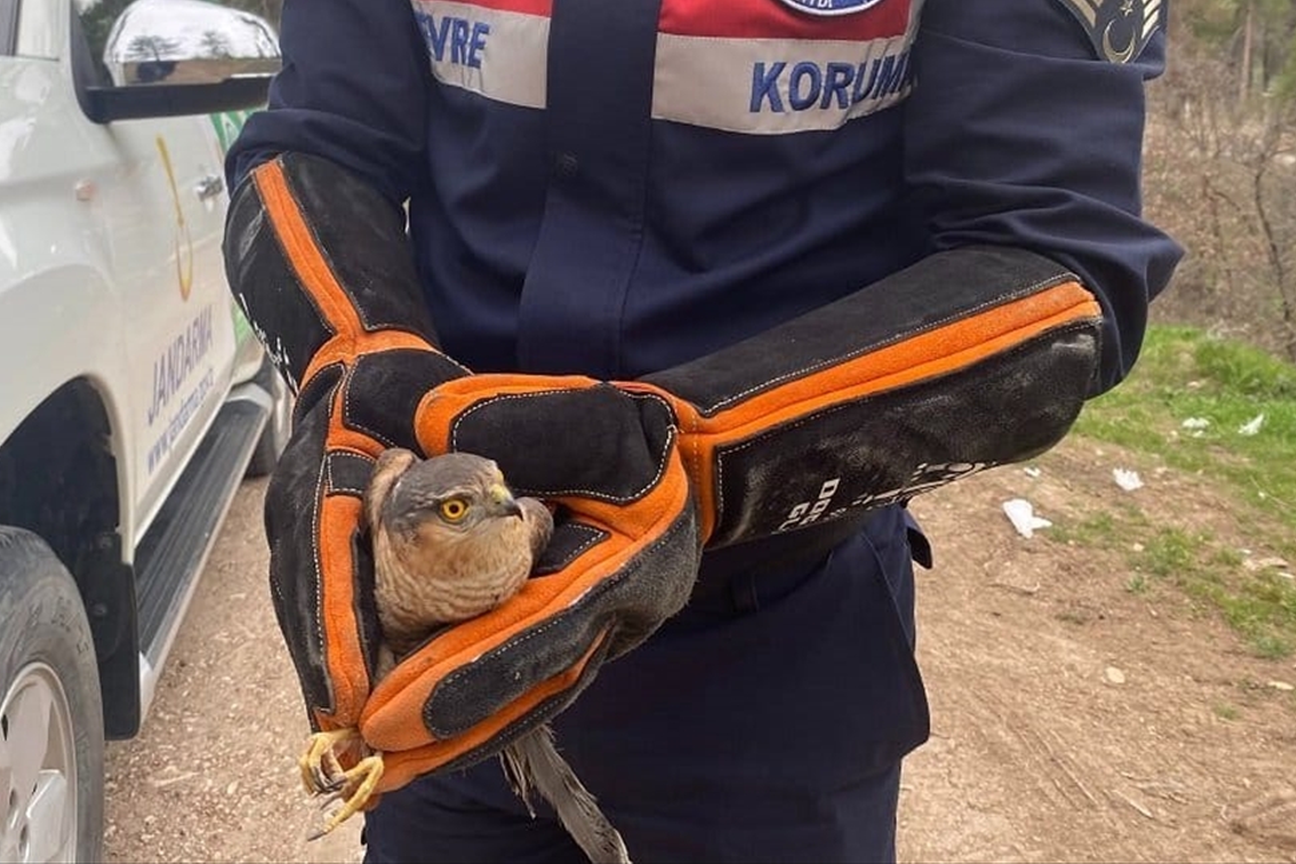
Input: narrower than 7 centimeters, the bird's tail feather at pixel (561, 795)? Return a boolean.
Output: true
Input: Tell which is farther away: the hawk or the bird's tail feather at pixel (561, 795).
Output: The bird's tail feather is the more distant one.
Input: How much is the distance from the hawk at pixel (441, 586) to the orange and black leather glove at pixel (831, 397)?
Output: Just about 22.3 centimeters.
